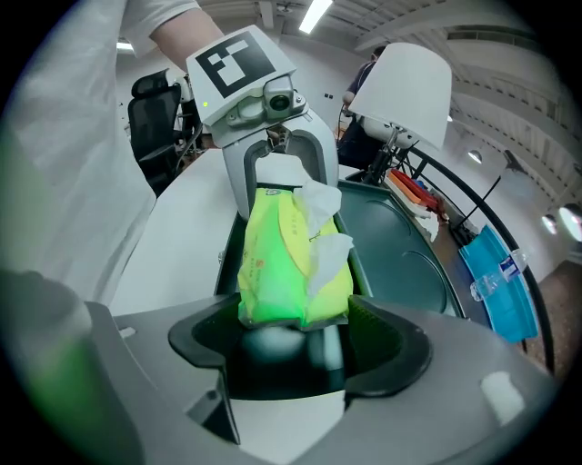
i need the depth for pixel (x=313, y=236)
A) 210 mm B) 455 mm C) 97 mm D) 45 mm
C

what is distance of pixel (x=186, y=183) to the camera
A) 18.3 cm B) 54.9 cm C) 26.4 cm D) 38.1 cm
C

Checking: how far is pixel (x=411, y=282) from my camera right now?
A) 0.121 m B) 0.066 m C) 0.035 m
A

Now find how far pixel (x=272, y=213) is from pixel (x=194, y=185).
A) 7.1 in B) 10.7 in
B

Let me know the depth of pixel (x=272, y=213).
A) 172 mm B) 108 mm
B

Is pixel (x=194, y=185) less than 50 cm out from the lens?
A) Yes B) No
A

